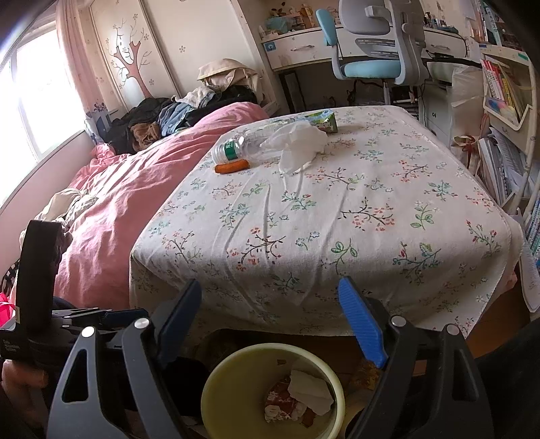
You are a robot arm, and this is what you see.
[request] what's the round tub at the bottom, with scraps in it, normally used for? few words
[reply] holding rubbish or small items
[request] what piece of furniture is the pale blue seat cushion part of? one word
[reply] chair
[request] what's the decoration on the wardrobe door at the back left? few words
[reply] a tree with branches
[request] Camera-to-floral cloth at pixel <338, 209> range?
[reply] 7.8 in
